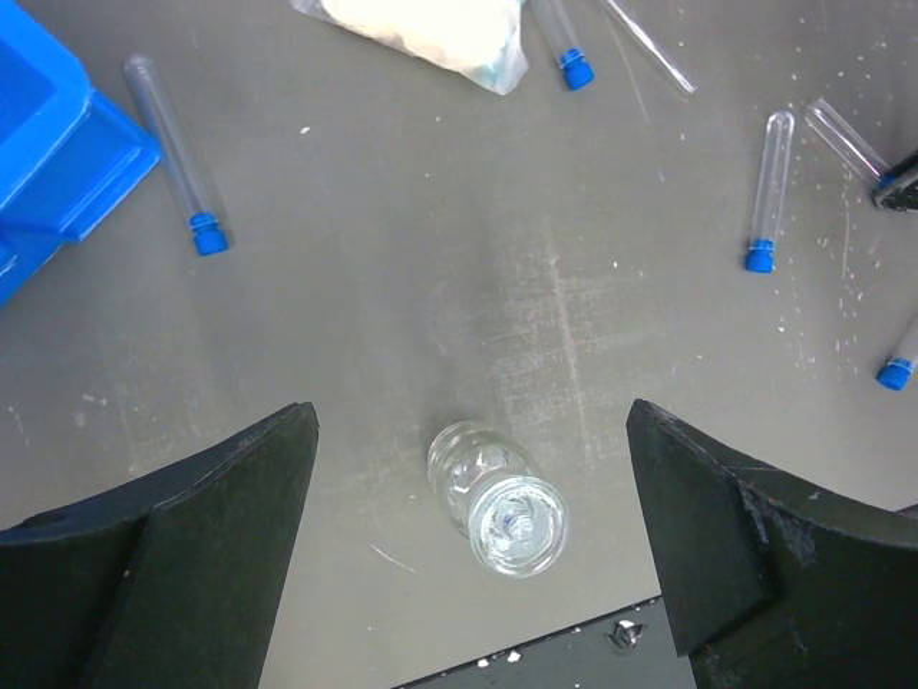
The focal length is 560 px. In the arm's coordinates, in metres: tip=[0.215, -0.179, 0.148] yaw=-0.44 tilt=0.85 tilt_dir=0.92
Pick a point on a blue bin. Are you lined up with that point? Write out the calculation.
Blue bin: at (75, 157)
Going straight down, the gripper lands at: (411, 372)
Gap right in the image ≈ -0.124 m
Gap up in the image ≈ 0.084 m
Image right, in the arm's axes = (cos(yaw), sin(yaw)) = (cos(-0.44), sin(-0.44)) = (0.905, -0.426)
Image up, in the arm's axes = (-sin(yaw), cos(yaw)) = (0.426, 0.905)
Move = gap right · image right + gap up · image up = -0.124 · (0.905, -0.426) + 0.084 · (0.426, 0.905) = (-0.076, 0.129) m
Target = tip + move = (0.215, -0.179) + (-0.076, 0.129) = (0.139, -0.050) m
Length of the move = √((-0.076)² + 0.129²) = 0.150 m
Lined up (within 0.02 m)? 0.150 ≥ 0.02, so no
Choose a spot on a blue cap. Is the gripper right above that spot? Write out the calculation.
Blue cap: at (578, 72)
Going straight down, the gripper lands at: (411, 372)
Gap right in the image ≈ 0.082 m
Gap up in the image ≈ 0.147 m
Image right, in the arm's axes = (cos(yaw), sin(yaw)) = (cos(-0.44), sin(-0.44)) = (0.905, -0.426)
Image up, in the arm's axes = (-sin(yaw), cos(yaw)) = (0.426, 0.905)
Move = gap right · image right + gap up · image up = 0.082 · (0.905, -0.426) + 0.147 · (0.426, 0.905) = (0.137, 0.098) m
Target = tip + move = (0.215, -0.179) + (0.137, 0.098) = (0.352, -0.081) m
Length of the move = √(0.137² + 0.098²) = 0.168 m
Lined up (within 0.02 m)? 0.168 ≥ 0.02, so no
